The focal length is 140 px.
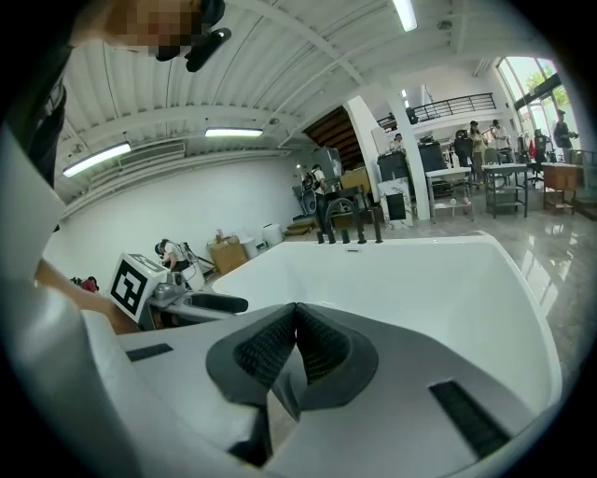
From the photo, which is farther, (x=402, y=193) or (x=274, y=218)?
(x=274, y=218)

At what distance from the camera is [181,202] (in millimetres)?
2542

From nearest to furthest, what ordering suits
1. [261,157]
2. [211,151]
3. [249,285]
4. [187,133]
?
[249,285] → [187,133] → [211,151] → [261,157]

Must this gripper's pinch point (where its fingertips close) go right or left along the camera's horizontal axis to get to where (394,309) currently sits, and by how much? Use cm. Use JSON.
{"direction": "right", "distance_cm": 55.8}

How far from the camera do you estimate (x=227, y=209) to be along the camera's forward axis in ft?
10.752

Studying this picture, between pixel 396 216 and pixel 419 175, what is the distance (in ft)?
2.778

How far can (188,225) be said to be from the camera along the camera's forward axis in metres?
2.664

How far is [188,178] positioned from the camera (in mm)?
2626

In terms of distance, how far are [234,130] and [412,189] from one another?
359.5 centimetres

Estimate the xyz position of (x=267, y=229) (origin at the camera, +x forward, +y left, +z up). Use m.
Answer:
(3.669, 0.876, 0.219)

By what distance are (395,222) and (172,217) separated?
4390 mm

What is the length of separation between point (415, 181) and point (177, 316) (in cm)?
298.8

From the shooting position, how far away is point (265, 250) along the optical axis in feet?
11.269

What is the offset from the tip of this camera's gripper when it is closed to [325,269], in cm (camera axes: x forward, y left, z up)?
(86.7, -18.3, -17.3)

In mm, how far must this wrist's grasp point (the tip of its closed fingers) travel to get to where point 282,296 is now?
1116

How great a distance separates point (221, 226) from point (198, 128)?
2.198m

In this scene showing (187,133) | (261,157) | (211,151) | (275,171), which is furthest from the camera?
(275,171)

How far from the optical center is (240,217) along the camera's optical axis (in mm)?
3517

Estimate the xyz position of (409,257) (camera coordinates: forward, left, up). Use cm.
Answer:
(59.5, -54.1, -9.8)

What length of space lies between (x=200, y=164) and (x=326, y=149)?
3.067 m

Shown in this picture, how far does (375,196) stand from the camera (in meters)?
2.776

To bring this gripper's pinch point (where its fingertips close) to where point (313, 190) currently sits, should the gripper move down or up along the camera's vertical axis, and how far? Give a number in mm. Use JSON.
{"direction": "up", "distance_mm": 933}

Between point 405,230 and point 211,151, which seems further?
point 211,151

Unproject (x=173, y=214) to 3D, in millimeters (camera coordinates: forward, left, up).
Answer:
(2418, 2759, 503)

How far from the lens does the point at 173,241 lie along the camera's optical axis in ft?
7.934

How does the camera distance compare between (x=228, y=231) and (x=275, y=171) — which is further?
(x=275, y=171)

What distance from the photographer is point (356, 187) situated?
2.470 metres
